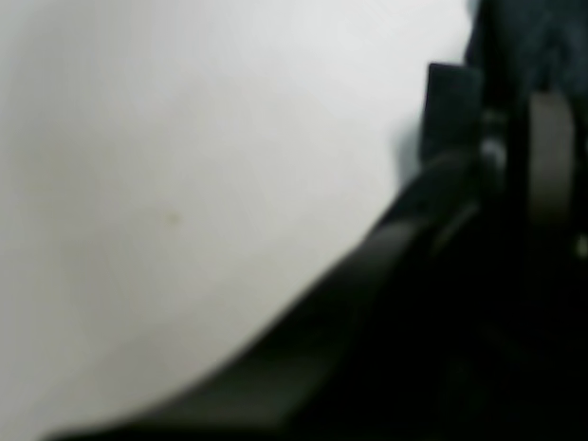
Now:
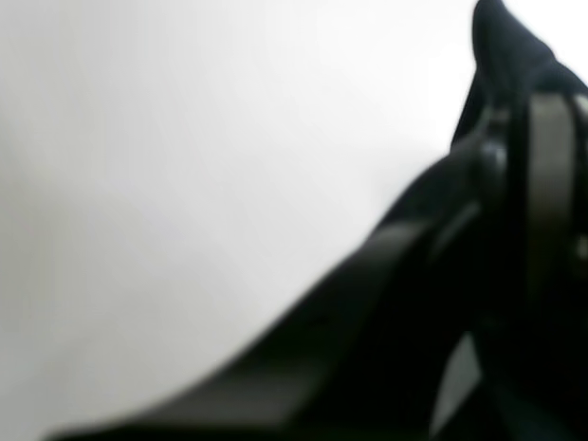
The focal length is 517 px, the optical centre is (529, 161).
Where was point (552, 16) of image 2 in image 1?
out of view
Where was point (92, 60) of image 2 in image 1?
out of view
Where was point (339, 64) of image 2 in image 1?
out of view
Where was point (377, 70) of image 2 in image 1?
out of view
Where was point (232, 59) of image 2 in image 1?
out of view
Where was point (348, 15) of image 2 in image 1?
out of view
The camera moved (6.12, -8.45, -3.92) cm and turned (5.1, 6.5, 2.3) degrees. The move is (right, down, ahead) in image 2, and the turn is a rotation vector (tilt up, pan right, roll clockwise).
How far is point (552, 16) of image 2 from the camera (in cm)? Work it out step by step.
Match in image 1: out of view, so can't triangulate
Estimated depth ~ 22.4 cm
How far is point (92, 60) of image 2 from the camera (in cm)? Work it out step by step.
Match in image 1: out of view, so can't triangulate
Estimated depth ~ 18.8 cm
